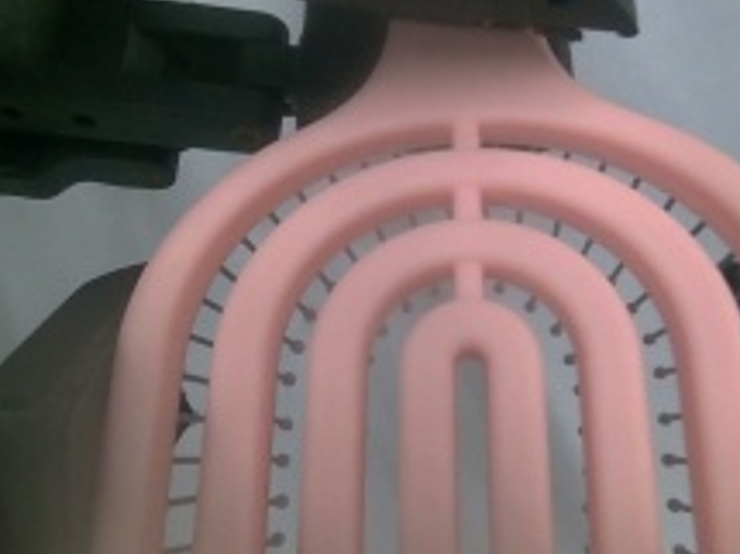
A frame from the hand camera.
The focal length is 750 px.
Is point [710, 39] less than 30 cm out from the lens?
yes
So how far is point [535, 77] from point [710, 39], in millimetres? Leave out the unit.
136
